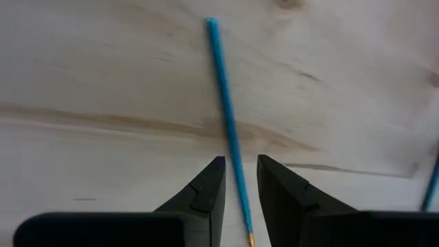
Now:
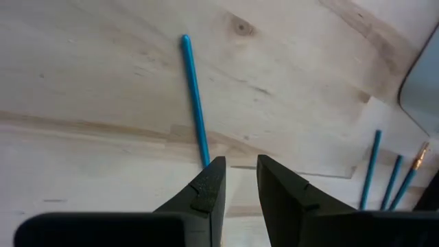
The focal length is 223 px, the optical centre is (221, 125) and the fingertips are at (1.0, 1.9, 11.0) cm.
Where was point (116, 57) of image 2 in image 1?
[141, 43]
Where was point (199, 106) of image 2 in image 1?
[228, 96]
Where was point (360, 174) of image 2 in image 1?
[423, 173]
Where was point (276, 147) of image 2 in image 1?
[320, 141]
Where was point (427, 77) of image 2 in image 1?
out of view
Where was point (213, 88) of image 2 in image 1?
[250, 73]
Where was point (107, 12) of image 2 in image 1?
out of view
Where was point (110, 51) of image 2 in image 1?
[134, 36]
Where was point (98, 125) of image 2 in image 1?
[121, 119]
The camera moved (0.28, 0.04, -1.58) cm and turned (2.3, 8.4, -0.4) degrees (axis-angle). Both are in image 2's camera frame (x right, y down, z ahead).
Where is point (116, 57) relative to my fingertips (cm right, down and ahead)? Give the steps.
In image 1: (141, 43)
Lens distortion: small
With the camera's turn undone = (141, 43) rotated by (-2.3, -8.4, 0.4) degrees = (104, 47)
Parallax in x = 104 - 116 = -12 px
Pixels from centre = 104 - 221 = -117 px
Depth = (focal length · move right - pixels from centre · move ahead) / parallax = (223 · 0.28 - (-117) · (-1.58)) / (-12) = (62.44 - 184.86) / (-12) = -122.42 / (-12) = 10.2 cm
Right of the camera = (x - centre x) · depth / focal length = (116 - 221) · 10.2 / 223 = -4.8 cm
Down from the camera = (y - centre y) · depth / focal length = (57 - 125) · 10.2 / 223 = -3.1 cm
From the fingertips = (right, down, depth) - fingertips = (-4.8, -3.1, 10.2) - (1.0, 1.9, 11.0) = (-5.8, -5.0, -0.8) cm
Between the fingers? no
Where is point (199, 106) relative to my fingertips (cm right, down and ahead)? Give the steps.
In image 1: (228, 96)
Lens distortion: small
With the camera's turn undone = (228, 96) rotated by (-2.3, -8.4, 0.4) degrees = (195, 105)
Parallax in x = 195 - 199 = -4 px, too small to triangulate
Depth by eye ≈ 12.6 cm
Right of the camera = (x - centre x) · depth / focal length = (199 - 221) · 12.6 / 223 = -1.2 cm
Down from the camera = (y - centre y) · depth / focal length = (106 - 125) · 12.6 / 223 = -1.1 cm
From the fingertips = (right, down, depth) - fingertips = (-1.2, -1.1, 12.6) - (1.0, 1.9, 11.0) = (-2.2, -3.0, 1.6) cm
Between the fingers? no
